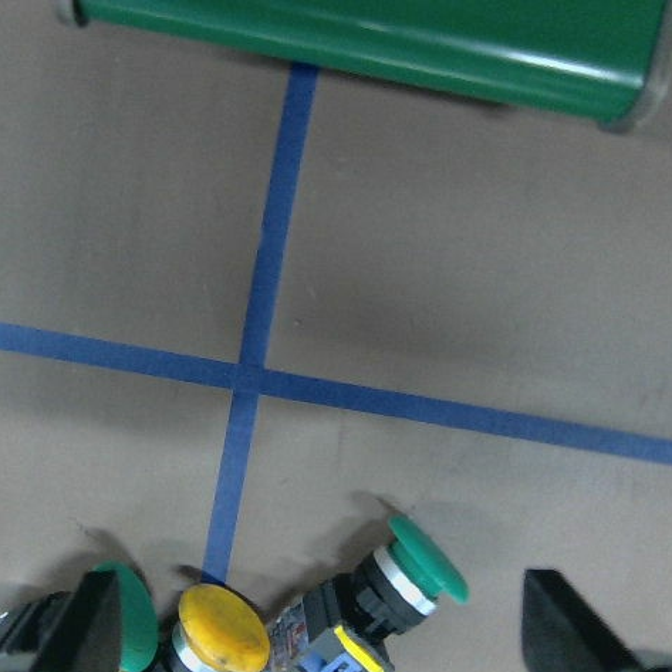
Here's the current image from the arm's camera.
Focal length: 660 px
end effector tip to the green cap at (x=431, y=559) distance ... 8.4 centimeters
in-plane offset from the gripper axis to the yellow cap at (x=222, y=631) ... left 3.1 centimeters and down 5.2 centimeters
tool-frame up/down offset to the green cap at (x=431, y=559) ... down 2.5 centimeters
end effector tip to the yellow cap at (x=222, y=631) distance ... 9.1 centimeters
